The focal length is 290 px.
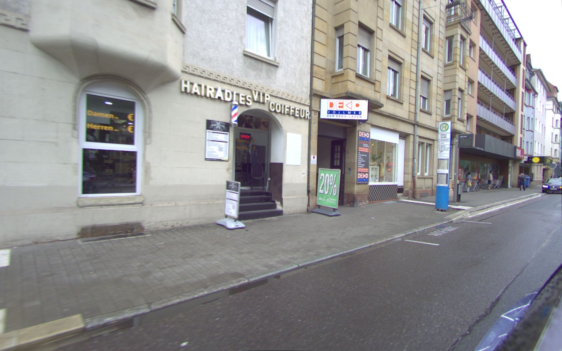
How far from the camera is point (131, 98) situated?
6415mm

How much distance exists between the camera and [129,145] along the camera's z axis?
6.40 metres

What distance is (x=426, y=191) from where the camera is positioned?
16797mm

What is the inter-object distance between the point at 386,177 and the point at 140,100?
12.5 meters

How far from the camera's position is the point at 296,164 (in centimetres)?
966

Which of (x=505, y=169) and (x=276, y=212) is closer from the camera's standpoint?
(x=276, y=212)

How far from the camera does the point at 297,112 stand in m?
9.55

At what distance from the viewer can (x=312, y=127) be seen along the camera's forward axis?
10.1 m

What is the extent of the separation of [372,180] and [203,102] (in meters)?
9.57

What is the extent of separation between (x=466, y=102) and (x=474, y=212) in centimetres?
1063

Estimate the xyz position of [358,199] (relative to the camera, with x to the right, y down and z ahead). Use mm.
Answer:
(3375, 1112, 12086)

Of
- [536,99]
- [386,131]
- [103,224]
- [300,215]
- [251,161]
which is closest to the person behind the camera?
[103,224]

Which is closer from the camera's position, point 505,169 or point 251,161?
point 251,161

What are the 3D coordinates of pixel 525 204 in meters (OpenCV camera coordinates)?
(13.71, 1.69, 16.03)

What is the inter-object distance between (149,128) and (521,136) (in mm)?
41093

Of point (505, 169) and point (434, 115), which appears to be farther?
point (505, 169)

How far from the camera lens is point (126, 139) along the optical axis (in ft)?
21.0

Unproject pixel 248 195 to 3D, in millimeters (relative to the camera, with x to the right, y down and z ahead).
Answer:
(-929, 723, 9287)

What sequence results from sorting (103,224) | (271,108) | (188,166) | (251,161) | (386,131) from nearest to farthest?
(103,224) → (188,166) → (271,108) → (251,161) → (386,131)

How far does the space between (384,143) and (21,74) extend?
47.1 feet

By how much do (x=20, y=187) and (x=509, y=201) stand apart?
793 inches

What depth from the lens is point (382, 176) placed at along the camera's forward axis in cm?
1532

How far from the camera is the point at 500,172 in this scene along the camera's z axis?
3315 centimetres
